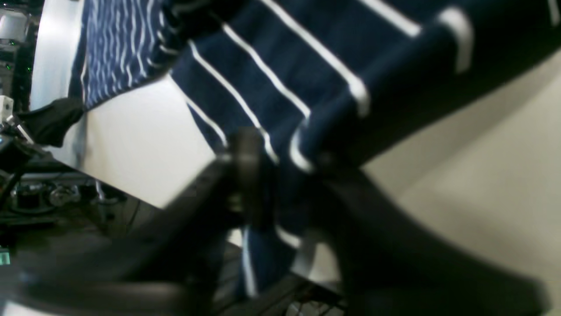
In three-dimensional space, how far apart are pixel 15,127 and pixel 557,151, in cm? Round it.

59

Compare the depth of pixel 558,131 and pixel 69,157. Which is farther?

pixel 69,157

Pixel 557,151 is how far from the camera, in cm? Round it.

7

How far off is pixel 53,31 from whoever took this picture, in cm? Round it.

58

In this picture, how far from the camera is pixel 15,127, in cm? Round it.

37

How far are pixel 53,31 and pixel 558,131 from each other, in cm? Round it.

88

